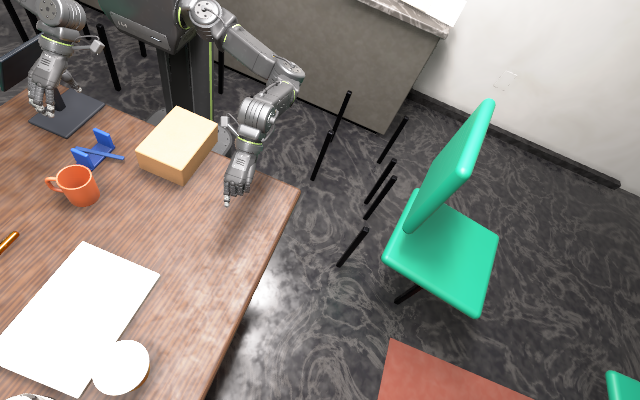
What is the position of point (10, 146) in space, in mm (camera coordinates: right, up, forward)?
(-899, 155, 1009)

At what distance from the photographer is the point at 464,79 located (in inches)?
102.46

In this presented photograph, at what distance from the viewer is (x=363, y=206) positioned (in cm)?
212.6

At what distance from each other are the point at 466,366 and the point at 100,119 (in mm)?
1927

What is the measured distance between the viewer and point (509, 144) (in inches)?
111.05

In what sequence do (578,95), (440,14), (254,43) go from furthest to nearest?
(578,95), (440,14), (254,43)

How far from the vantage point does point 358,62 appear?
207.1cm

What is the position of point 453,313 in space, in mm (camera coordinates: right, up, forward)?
(727, -618, 1892)

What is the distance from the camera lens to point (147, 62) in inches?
91.30

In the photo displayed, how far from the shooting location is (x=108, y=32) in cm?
237.8

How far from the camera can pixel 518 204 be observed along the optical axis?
2.473m

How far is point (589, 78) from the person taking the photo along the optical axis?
2324mm

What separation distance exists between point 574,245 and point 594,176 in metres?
0.797

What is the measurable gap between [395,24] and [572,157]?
78.40 inches

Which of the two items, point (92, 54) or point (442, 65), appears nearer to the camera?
point (92, 54)

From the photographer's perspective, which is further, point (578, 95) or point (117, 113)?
point (578, 95)

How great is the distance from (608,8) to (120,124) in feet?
8.622

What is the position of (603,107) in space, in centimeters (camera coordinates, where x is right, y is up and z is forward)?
(198.7, 64.8, 243.6)

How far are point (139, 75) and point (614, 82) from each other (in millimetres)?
3109

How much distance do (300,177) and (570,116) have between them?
2.067 m

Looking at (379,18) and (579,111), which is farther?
(579,111)

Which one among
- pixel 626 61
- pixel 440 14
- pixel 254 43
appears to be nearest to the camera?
pixel 254 43

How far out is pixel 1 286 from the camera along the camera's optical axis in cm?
82.1
